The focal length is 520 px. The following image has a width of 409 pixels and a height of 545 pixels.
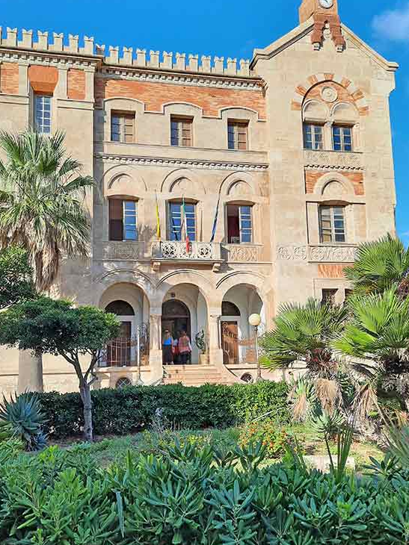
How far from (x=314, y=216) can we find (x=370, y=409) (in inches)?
631

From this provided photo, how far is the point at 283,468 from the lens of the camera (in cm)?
322

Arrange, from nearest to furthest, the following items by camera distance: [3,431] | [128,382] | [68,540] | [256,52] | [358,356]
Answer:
[68,540]
[3,431]
[358,356]
[128,382]
[256,52]

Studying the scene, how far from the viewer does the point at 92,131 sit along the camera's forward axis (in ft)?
72.6

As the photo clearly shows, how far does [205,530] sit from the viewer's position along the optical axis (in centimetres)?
266

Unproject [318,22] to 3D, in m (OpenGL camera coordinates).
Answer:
(5.60, 12.26, -25.44)

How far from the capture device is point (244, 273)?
2344cm

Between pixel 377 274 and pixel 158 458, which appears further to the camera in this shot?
pixel 377 274

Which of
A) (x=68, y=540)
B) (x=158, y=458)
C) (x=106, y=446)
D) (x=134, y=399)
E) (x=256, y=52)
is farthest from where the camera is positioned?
(x=256, y=52)

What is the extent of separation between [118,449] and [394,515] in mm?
8255

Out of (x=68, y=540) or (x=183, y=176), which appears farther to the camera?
(x=183, y=176)

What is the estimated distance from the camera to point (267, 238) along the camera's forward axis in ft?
78.7

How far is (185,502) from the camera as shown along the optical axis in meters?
2.67

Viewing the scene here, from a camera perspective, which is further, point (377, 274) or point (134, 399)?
point (134, 399)

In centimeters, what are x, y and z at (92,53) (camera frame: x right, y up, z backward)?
(-492, 963, -2251)

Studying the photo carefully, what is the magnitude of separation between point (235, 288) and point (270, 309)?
9.60 feet

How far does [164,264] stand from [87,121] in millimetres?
7018

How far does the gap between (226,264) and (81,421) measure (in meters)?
11.7

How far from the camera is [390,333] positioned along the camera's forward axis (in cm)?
797

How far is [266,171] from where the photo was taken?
24391 mm

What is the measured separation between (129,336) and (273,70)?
14261 mm

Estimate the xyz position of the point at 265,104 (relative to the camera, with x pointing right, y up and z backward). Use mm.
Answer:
(2915, 7999, -24680)

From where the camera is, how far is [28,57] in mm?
21780
